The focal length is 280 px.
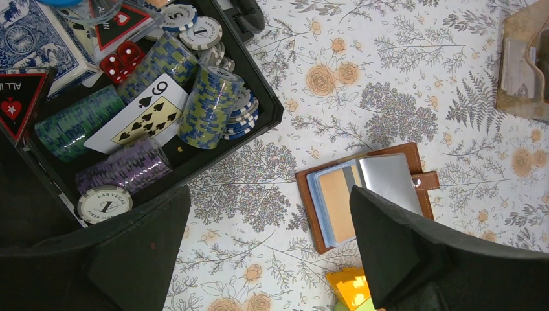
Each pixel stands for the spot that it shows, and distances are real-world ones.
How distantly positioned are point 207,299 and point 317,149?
21.7 cm

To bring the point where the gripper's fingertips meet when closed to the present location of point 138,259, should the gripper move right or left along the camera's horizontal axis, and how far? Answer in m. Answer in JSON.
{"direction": "left", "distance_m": 0.043}

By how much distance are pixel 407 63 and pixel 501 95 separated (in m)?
0.173

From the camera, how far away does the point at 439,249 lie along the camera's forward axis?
0.071 m

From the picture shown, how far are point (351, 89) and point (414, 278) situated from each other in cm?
31.6

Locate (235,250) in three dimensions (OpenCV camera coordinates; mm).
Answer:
(-46, 106, 320)

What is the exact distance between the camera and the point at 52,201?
225 millimetres

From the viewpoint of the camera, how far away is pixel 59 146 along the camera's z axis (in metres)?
0.219

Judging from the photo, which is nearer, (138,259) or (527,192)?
(138,259)

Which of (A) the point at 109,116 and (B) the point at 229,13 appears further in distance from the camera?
(B) the point at 229,13

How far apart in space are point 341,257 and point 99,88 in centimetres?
32.4

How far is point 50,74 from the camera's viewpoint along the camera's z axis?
21.7 centimetres

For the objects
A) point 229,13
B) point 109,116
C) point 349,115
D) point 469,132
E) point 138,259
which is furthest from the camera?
point 469,132

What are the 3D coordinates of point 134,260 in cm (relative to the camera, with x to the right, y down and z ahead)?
(-4.6, 3.3, 8.9)

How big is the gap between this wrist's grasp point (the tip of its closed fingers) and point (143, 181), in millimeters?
144

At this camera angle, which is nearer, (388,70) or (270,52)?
(270,52)

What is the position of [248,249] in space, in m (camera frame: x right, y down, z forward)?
(-0.031, 0.106, 0.324)

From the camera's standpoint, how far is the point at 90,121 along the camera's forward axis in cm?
22.3

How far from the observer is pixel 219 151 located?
26.8cm

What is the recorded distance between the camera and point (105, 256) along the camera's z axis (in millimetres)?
74

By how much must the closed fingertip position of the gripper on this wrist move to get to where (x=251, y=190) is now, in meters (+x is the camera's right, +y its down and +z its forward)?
(-0.026, 0.018, 0.178)

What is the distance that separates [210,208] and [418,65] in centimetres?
34.7

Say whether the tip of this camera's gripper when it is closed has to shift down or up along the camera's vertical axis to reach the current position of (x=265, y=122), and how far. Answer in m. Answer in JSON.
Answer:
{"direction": "up", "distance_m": 0.055}

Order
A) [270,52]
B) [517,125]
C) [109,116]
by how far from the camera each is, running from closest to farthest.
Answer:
[109,116]
[270,52]
[517,125]

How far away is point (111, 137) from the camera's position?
0.230 metres

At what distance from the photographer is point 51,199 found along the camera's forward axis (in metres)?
0.225

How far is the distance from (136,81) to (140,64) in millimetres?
15
